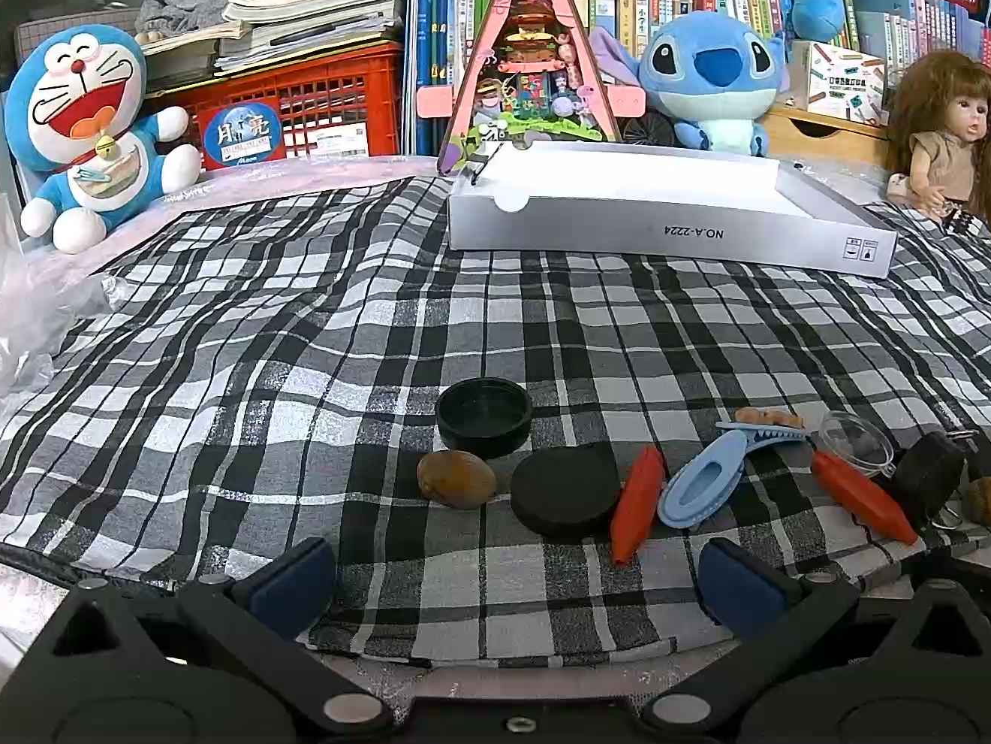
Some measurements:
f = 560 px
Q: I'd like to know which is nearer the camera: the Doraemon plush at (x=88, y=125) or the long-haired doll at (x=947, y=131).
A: the Doraemon plush
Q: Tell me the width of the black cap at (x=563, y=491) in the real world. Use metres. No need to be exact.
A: 0.03m
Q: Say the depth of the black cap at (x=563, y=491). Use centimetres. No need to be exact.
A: 17cm
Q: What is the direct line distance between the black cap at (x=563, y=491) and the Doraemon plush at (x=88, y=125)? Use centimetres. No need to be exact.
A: 58cm
